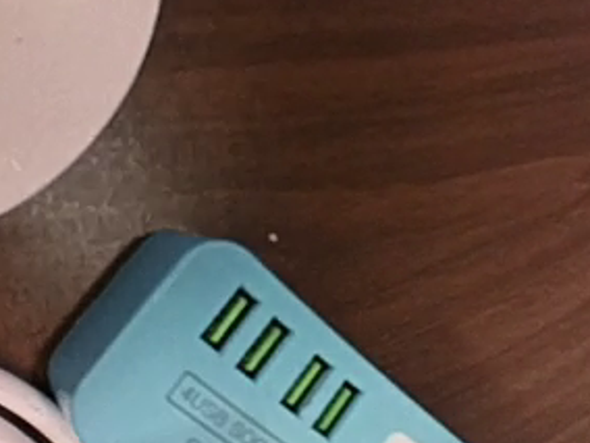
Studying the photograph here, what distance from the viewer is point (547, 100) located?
211 millimetres

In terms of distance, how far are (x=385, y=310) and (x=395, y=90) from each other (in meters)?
0.059

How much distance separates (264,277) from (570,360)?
13.3 cm

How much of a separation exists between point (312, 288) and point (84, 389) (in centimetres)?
7.0

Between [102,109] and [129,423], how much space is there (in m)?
0.056

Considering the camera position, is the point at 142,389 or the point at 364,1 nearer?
the point at 142,389

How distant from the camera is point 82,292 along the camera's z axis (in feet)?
0.490

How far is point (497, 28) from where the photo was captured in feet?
0.659

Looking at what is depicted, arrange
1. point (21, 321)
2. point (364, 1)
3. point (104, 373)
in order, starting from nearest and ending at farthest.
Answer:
point (104, 373), point (21, 321), point (364, 1)

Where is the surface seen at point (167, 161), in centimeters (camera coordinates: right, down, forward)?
(-2.9, -1.3, 15.7)

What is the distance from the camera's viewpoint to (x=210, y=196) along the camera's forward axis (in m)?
0.162

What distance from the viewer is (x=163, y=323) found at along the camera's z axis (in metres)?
0.127

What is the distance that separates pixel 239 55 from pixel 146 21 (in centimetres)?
4.2

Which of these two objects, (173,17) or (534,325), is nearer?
(173,17)

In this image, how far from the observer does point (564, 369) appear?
0.218m

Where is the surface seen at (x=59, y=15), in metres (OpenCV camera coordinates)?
(-0.043, -0.035, 0.117)

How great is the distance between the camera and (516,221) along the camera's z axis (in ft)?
0.675

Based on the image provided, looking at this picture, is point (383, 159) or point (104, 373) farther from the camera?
point (383, 159)

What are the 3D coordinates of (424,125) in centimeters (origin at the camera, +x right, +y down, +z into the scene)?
(3.6, -2.6, 18.9)

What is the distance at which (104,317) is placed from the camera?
5.34 inches

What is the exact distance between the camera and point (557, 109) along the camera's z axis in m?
0.213

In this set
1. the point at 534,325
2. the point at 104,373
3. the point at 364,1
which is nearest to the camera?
the point at 104,373

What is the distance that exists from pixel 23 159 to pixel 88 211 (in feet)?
0.113
